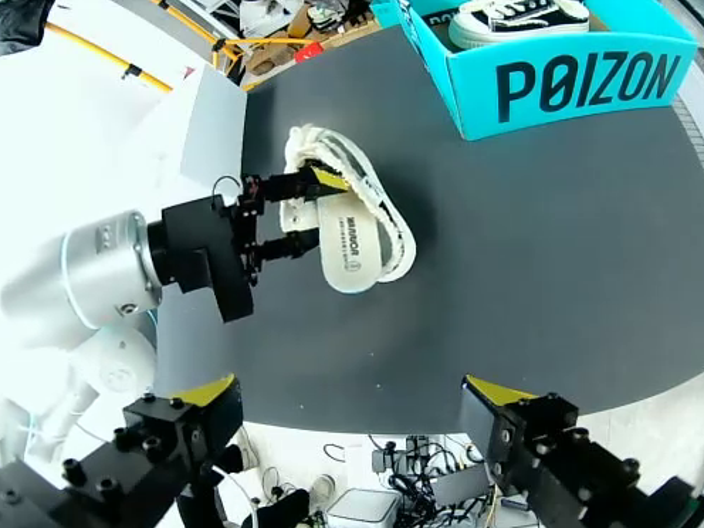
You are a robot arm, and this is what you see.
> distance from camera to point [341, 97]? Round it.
45 cm or so.
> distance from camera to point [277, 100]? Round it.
52 cm or so.
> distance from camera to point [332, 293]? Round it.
40 cm or so.
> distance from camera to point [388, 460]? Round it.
88 cm or so.
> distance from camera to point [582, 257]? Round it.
27 cm or so.
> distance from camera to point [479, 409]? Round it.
9 cm or so.
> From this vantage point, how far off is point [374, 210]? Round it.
I'd say 31 cm.
